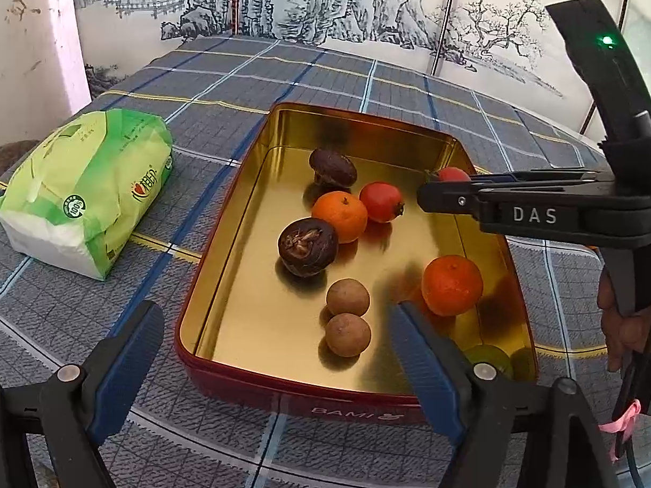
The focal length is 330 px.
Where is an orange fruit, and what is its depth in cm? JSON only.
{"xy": [339, 208], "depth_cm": 21.2}
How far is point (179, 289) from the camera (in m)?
0.194
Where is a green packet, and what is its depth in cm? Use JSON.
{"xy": [70, 208], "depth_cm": 18.0}
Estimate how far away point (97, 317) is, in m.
0.172
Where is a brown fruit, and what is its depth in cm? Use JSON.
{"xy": [348, 295], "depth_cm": 17.3}
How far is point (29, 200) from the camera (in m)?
0.165
